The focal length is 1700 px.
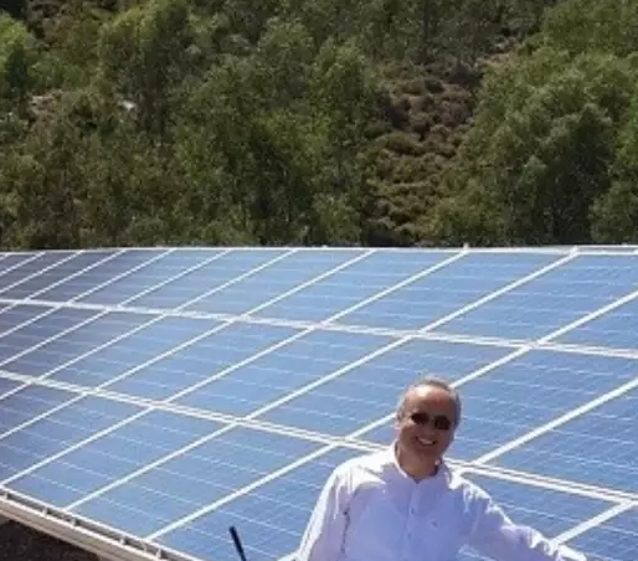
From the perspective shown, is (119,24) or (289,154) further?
(119,24)

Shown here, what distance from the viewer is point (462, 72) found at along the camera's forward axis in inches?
3028

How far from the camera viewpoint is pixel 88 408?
48.4 feet

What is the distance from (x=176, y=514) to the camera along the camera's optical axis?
37.2ft

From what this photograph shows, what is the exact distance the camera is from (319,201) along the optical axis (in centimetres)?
4469

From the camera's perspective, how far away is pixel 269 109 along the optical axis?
50.4 m

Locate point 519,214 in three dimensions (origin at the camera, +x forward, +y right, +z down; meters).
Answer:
(46.70, 5.51, -1.83)

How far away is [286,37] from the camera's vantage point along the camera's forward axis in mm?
64744

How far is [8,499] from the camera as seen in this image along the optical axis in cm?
1328

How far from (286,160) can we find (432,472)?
123ft

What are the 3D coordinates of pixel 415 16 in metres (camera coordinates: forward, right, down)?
(79.54, 4.51, -12.37)

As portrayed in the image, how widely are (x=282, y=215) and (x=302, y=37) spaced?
22189 mm

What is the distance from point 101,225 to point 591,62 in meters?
15.7

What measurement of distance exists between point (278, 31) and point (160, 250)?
44.9 m

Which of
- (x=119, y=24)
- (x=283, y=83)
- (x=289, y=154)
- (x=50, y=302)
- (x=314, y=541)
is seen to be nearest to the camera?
(x=314, y=541)

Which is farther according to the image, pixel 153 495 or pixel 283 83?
pixel 283 83

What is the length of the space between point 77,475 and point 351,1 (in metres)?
65.6

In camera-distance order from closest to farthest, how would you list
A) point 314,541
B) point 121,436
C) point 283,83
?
1. point 314,541
2. point 121,436
3. point 283,83

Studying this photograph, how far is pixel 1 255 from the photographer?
2574 centimetres

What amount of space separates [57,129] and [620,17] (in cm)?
2480

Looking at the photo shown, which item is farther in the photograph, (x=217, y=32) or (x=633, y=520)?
(x=217, y=32)

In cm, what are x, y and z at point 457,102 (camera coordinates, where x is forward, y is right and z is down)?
(7324, 597, -769)

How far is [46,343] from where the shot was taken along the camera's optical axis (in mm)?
17903
